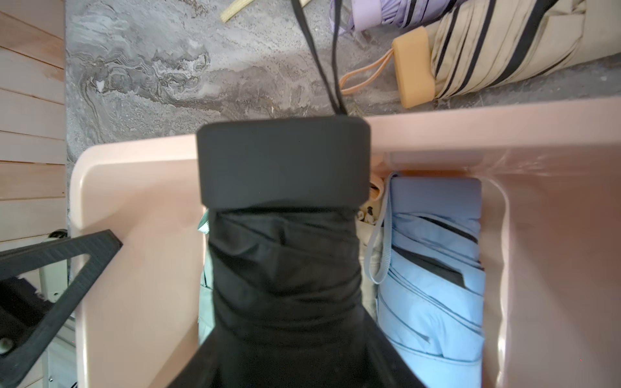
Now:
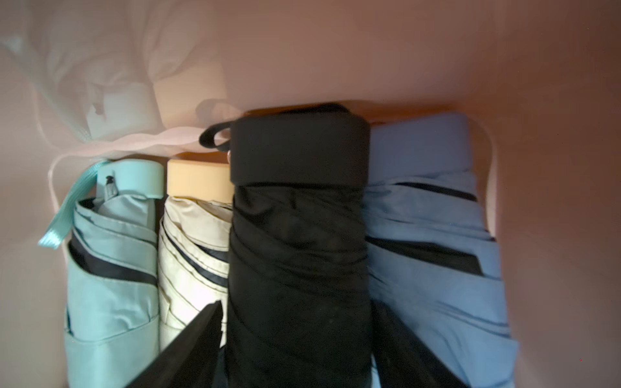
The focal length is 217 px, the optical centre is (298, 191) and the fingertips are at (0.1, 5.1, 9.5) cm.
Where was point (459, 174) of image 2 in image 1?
[466, 220]
